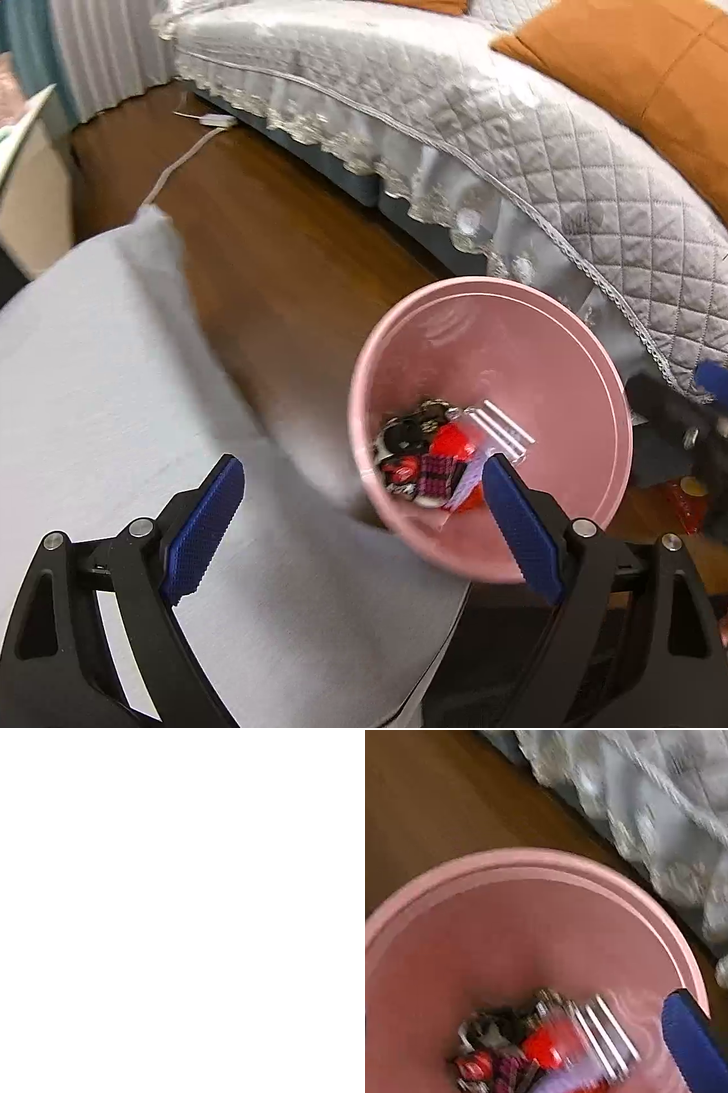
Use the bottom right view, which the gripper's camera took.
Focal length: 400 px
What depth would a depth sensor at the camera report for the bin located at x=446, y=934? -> About 31.8 cm
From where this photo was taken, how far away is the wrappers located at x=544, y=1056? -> About 37.6 cm
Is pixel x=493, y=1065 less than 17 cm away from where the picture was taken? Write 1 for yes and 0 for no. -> 0
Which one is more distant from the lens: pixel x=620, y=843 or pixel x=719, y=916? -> Pixel x=620, y=843
